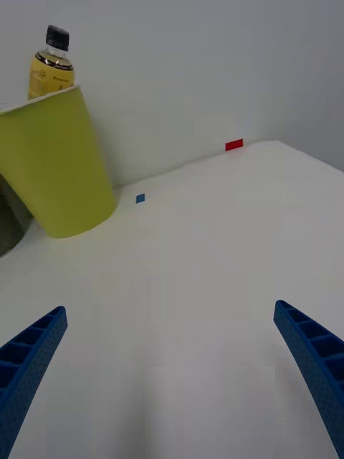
<question>Do you know how wide the yellow bottle is (cm)? Just the number.</question>
<answer>5.5</answer>
<question>Give me the depth of the yellow bottle. Give it in cm. Just the number.</question>
<answer>41.3</answer>
